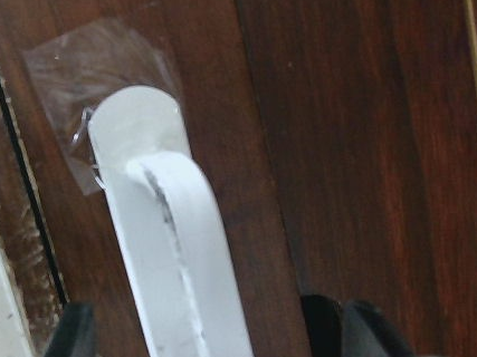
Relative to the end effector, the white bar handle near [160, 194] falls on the left.
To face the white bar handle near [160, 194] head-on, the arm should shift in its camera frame up.
